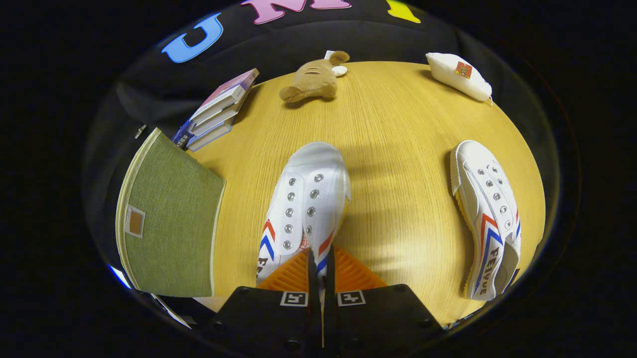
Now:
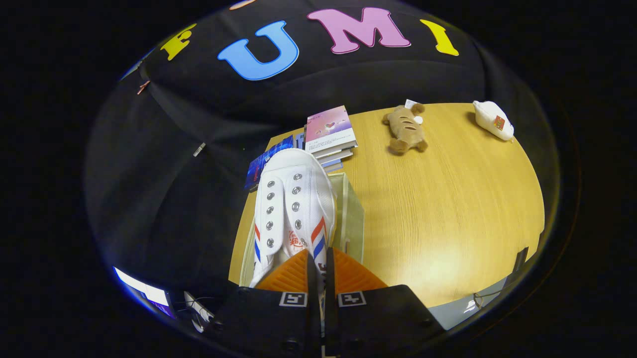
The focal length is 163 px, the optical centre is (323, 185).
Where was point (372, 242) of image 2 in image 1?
[225, 227]
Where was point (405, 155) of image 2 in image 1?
[303, 107]
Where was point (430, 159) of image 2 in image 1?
[339, 109]
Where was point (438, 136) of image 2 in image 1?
[367, 86]
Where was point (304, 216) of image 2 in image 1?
moved
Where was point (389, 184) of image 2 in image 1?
[265, 145]
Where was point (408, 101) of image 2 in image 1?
[328, 52]
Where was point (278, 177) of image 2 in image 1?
moved
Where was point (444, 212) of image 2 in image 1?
hidden
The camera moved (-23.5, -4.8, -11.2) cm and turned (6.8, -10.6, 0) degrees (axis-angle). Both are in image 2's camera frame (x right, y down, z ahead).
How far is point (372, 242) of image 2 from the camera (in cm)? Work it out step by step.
In image 1: (225, 227)
Lens distortion: too large to triangulate
Depth by eye ≈ 35.3 cm
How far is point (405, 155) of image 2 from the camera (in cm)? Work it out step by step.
In image 1: (303, 107)
Lens distortion: too large to triangulate
Depth by eye ≈ 45.4 cm
